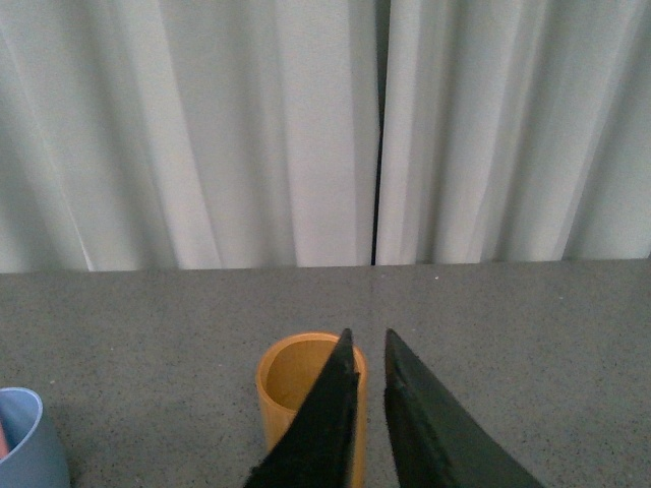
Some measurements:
left or right for the blue cup
=> left
Along the line the hand is pointing, how far ahead of the fingertips does the blue cup lie in centimetres? Digits only.
=> 9.0
